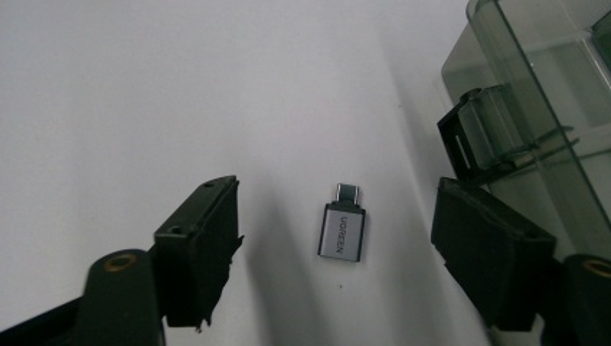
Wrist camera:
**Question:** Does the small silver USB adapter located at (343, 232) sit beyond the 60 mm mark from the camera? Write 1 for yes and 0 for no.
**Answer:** 1

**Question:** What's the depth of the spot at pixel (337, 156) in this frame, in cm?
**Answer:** Around 12 cm.

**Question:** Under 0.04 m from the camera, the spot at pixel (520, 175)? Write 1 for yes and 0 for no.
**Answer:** 0

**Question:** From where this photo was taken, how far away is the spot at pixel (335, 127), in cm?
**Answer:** Roughly 13 cm.

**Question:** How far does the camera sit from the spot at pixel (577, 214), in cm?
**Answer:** Estimated at 7 cm.

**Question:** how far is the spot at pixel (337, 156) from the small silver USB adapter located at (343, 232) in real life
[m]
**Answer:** My estimate is 0.03 m.

